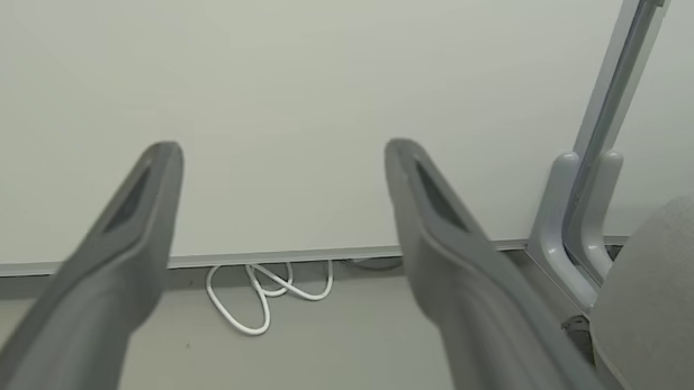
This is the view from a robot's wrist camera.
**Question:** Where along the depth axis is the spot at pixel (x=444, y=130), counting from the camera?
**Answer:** Approximately 0.773 m.

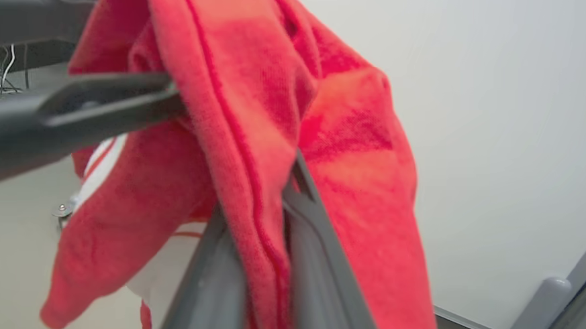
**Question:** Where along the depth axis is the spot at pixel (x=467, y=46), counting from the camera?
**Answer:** Approximately 0.472 m.

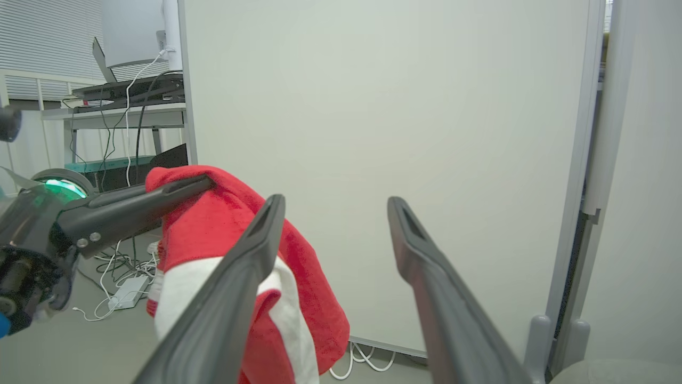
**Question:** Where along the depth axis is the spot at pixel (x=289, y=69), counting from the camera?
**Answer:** Approximately 0.651 m.

